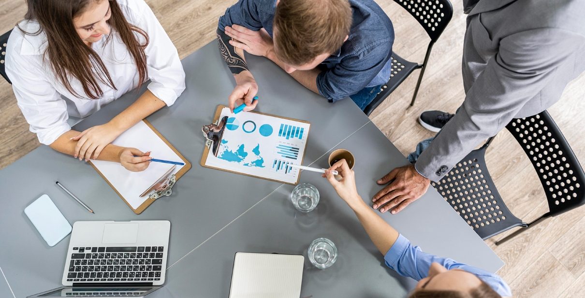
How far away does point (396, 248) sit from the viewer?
1202 mm

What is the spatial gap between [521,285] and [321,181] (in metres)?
1.47

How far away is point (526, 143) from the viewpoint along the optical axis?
59.1 inches

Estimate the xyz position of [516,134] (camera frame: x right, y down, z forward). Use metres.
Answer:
(0.90, -0.06, 1.52)

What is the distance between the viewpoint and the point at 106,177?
139 cm

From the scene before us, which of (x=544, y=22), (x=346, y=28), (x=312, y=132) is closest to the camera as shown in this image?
(x=544, y=22)

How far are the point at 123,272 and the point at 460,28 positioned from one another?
99.7 inches

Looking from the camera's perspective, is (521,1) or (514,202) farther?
(514,202)

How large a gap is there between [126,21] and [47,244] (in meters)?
0.82

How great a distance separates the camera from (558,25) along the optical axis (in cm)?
101

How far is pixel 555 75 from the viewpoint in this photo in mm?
1188

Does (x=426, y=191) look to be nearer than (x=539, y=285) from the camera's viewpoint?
Yes

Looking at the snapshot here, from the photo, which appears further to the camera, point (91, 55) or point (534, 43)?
point (91, 55)

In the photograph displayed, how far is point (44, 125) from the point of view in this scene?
137 cm

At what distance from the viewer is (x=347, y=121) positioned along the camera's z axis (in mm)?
1464

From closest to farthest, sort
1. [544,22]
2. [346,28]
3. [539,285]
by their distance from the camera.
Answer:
[544,22]
[346,28]
[539,285]

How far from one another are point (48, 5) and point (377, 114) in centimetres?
185

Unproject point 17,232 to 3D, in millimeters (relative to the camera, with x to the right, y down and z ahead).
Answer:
(-958, 291, 1319)

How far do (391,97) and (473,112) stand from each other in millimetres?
1178

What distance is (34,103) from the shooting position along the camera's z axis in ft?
4.38

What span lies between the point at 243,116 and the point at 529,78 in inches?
37.9

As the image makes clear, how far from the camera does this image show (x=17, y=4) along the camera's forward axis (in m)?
2.67

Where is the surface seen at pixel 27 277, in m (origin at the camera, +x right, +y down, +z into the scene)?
(-0.88, 0.43, 1.26)
